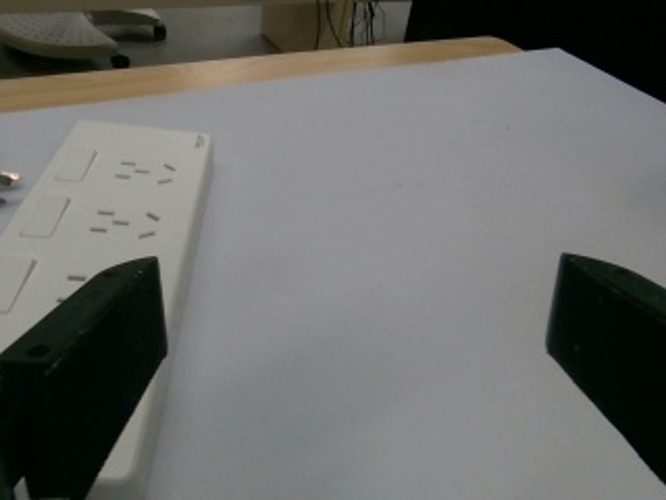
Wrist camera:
farther object (pixel [538, 53] | the strip near [90, 238]) = pixel [538, 53]
farther from lens, pixel [90, 201] or pixel [560, 71] = pixel [560, 71]
pixel [32, 128] compared to pixel [298, 328], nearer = pixel [298, 328]
pixel [13, 105] camera range = 350 mm
3D distance between pixel [298, 328] and pixel [32, 128] = 238 mm
measured depth of pixel [662, 255] = 329 mm
range the strip near [90, 238] to pixel [560, 71] = 571 mm
